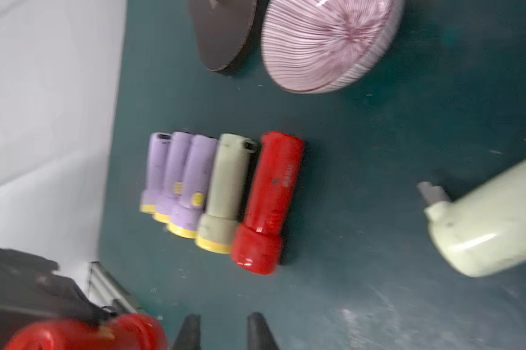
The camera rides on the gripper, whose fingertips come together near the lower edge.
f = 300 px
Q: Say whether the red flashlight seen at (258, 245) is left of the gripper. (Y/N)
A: N
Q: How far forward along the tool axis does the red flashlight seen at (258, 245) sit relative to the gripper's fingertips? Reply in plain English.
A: 15 centimeters along the approach axis.
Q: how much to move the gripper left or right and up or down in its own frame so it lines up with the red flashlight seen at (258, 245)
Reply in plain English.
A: Go 3 centimeters right and 10 centimeters down.
